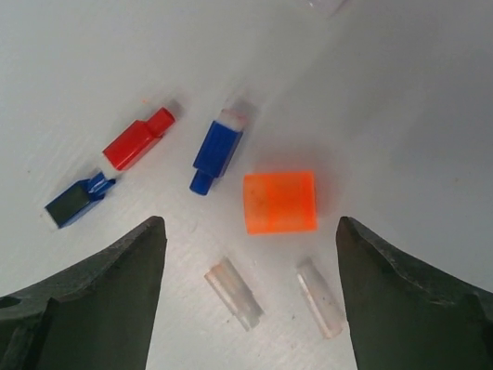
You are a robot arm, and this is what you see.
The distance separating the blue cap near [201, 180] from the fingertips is 0.041 m.
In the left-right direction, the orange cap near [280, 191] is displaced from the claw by 0.012 m to the right.
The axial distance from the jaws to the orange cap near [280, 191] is 0.023 m.
